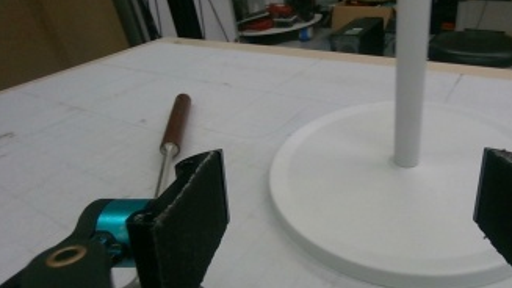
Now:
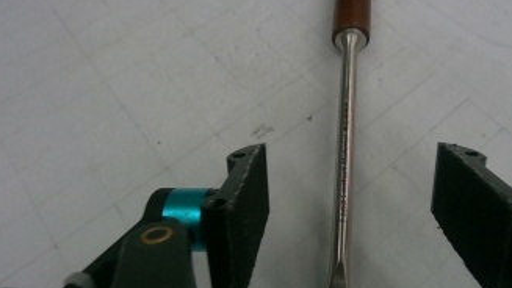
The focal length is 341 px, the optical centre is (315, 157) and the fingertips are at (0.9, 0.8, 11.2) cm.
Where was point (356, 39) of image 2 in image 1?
[171, 147]
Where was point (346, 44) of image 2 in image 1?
[166, 150]
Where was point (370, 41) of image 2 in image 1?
[181, 150]
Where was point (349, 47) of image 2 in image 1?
[169, 154]
